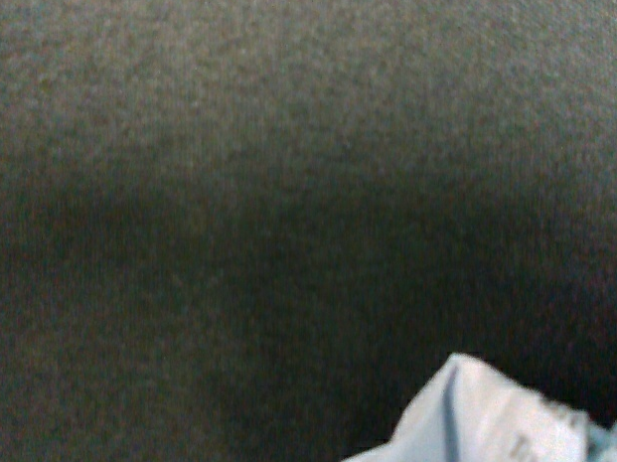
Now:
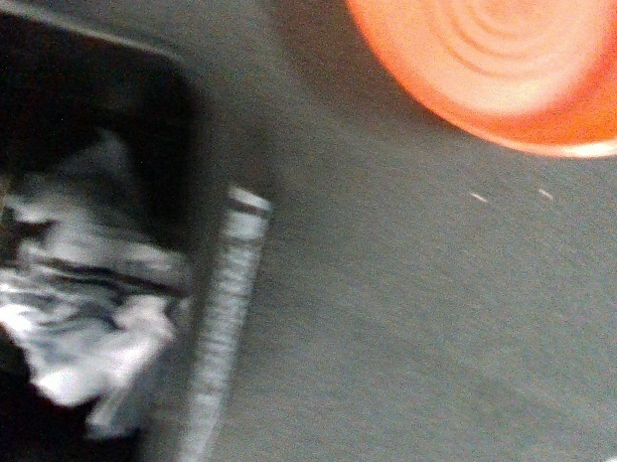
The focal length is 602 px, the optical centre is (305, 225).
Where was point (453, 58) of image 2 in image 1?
out of view
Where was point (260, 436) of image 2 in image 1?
out of view
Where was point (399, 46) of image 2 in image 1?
out of view
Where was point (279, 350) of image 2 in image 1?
out of view
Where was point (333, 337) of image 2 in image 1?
out of view
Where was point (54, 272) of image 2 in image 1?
out of view
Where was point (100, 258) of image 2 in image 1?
out of view
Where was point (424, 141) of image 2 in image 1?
out of view
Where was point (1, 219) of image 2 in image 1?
out of view
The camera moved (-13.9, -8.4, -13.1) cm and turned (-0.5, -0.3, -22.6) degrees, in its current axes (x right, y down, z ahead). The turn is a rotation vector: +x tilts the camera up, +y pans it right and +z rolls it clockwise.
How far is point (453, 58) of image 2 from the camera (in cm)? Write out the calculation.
Same point in image 1: out of view, so can't triangulate
Depth by eye ≈ 20.6 cm
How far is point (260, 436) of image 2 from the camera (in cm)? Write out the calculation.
Same point in image 1: out of view, so can't triangulate
Depth by eye ≈ 21.2 cm
